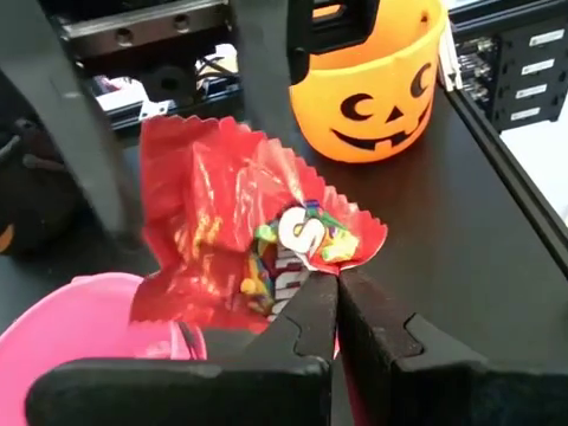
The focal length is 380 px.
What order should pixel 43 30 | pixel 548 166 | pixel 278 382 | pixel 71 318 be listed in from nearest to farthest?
pixel 278 382 < pixel 43 30 < pixel 71 318 < pixel 548 166

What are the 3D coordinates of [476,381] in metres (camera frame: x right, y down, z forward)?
(0.018, 0.016, 0.036)

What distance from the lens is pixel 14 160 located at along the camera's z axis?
1.332ft

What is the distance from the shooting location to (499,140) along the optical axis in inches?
15.99

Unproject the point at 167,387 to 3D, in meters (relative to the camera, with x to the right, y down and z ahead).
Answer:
(-0.011, 0.016, 0.034)

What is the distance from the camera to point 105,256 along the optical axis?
0.453 metres

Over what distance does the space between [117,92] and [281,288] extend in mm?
719

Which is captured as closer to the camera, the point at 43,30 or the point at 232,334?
the point at 43,30

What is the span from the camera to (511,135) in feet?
2.179

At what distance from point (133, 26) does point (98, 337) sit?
249 millimetres

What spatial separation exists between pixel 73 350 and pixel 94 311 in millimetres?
36

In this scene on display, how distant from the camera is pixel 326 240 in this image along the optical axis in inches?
4.03

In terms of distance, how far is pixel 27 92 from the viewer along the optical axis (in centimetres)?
10.0

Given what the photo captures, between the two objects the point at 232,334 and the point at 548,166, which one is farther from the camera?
the point at 548,166

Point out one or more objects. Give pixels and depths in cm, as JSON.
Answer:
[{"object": "red candy packet", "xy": [239, 237], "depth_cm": 10.6}]

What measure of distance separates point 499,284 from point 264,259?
27.6cm

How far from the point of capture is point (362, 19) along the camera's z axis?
0.166 meters

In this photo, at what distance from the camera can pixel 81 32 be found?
0.397 ft
